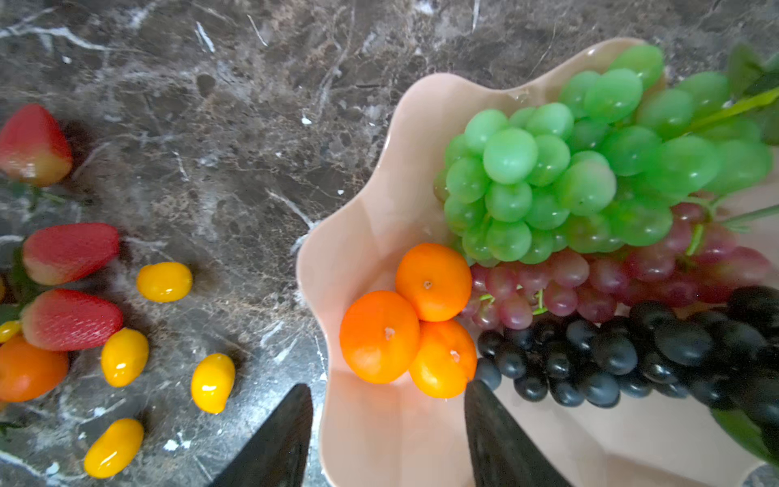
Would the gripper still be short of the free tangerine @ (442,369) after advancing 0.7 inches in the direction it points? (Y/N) Y
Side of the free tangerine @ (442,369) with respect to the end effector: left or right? It's right for the free tangerine @ (442,369).
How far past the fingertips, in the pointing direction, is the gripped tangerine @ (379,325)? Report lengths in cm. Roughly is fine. The gripped tangerine @ (379,325): 4 centimetres.
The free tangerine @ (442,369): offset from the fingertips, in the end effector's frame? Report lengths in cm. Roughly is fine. Shift 3 centimetres right, 4 centimetres down and 4 centimetres forward.
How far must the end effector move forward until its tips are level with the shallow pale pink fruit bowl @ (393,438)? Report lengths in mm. Roughly 27 millimetres ahead of the tips.
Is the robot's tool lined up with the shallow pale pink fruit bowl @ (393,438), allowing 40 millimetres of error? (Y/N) N
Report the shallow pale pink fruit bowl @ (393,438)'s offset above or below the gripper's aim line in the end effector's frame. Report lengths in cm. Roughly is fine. Move 7 centimetres down.
